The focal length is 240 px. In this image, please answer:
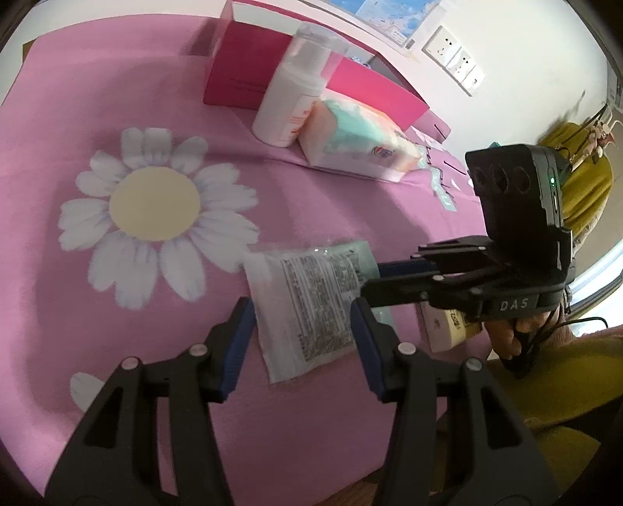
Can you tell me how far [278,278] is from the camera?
0.137 meters

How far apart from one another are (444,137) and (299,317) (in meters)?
0.704

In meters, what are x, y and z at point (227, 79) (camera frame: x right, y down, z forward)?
(-0.070, -0.155, 0.179)

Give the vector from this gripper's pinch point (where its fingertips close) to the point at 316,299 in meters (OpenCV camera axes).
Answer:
(0.009, -0.003, 0.007)

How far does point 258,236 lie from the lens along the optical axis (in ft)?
0.494

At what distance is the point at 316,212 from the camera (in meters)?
0.185

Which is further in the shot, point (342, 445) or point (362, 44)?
point (362, 44)

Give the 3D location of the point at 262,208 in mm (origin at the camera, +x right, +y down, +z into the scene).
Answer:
(-27, -25, 163)

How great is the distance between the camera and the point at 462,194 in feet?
1.333

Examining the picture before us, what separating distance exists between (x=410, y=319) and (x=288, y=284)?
0.109m

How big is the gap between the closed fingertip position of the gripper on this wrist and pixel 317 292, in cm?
1.4

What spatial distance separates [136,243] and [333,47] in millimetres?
191

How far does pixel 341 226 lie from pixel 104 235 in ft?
0.552

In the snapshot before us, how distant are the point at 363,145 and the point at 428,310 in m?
0.153

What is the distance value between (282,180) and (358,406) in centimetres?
17.1

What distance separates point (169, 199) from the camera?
0.437 ft

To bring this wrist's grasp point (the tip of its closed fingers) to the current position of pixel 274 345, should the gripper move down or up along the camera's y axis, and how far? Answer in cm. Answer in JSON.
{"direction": "down", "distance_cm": 1.9}

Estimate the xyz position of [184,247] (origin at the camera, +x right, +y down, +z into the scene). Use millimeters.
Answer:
(-66, 2, 124)

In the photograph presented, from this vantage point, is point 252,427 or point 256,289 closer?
point 252,427

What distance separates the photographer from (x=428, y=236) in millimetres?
249

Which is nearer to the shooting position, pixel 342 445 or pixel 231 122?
pixel 342 445

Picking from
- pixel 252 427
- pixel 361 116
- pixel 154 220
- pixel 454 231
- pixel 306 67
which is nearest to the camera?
pixel 252 427

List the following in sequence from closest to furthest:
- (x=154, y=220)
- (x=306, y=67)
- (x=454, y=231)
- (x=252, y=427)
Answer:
(x=252, y=427)
(x=154, y=220)
(x=306, y=67)
(x=454, y=231)

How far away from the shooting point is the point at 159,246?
0.382 ft

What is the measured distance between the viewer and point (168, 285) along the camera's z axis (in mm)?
109

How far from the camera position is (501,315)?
83mm

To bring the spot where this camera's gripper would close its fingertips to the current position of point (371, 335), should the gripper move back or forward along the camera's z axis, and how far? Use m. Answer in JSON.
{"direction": "back", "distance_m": 0.048}
